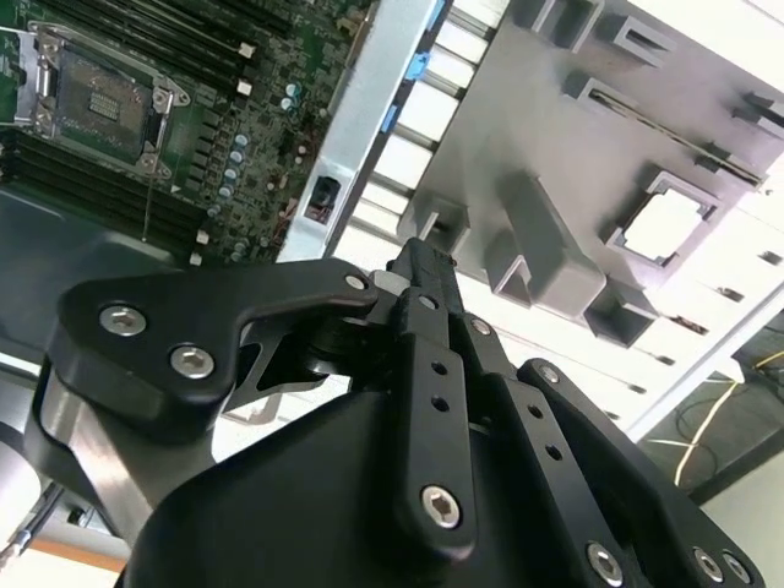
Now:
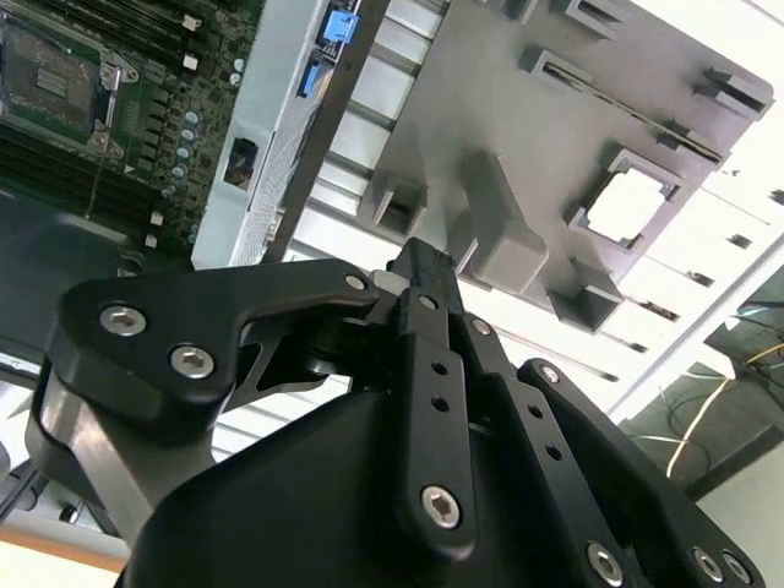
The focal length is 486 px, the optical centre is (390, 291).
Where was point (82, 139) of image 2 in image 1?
[131, 160]
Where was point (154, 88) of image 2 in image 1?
[205, 111]
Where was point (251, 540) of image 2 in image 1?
on the gripper
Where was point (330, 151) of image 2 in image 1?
[374, 172]
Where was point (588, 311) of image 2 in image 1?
[623, 327]
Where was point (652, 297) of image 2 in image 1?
[682, 311]
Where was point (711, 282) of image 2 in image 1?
[741, 297]
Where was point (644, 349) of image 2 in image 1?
[672, 362]
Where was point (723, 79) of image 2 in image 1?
[763, 104]
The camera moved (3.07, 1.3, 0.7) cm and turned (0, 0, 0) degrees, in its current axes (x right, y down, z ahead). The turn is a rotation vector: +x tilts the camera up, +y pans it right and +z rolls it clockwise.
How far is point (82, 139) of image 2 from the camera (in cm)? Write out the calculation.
In image 1: (131, 160)
Lens distortion: small
Corrected for the turn = (131, 160) rotated by (0, 0, 0) degrees = (131, 160)
Parallax in x = 131 - 82 = 49 px
Pixels from centre = 131 - 390 = -259 px
Depth = (focal length × move right - pixels from centre × move ahead) / parallax = (486 × 3.07 - (-259) × 0.7) / 49 = (1492.02 - (-181.3)) / 49 = 1673.32 / 49 = 34.1 cm
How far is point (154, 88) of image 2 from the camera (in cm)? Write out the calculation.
In image 1: (205, 111)
Lens distortion: small
Corrected for the turn = (205, 111) rotated by (0, 0, 0) degrees = (205, 111)
Parallax in x = 205 - 154 = 51 px
Pixels from centre = 205 - 390 = -185 px
Depth = (focal length × move right - pixels from centre × move ahead) / parallax = (486 × 3.07 - (-185) × 0.7) / 51 = (1492.02 - (-129.5)) / 51 = 1621.52 / 51 = 31.8 cm
